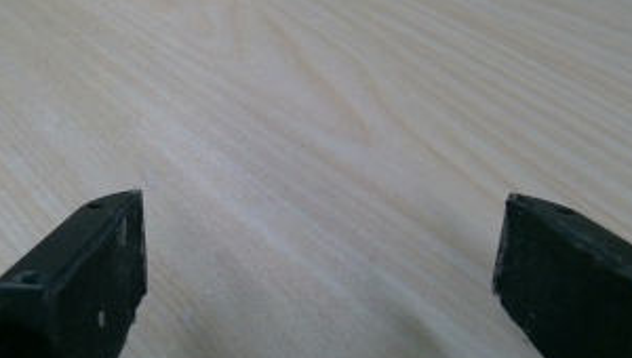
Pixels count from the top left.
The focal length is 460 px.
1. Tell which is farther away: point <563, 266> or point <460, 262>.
Between point <563, 266> and point <460, 262>, the more distant from the lens is point <460, 262>.
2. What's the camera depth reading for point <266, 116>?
Point <266, 116> has a depth from the camera of 15.0 cm.
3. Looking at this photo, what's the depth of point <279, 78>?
Measured from the camera, point <279, 78> is 16.0 cm away.
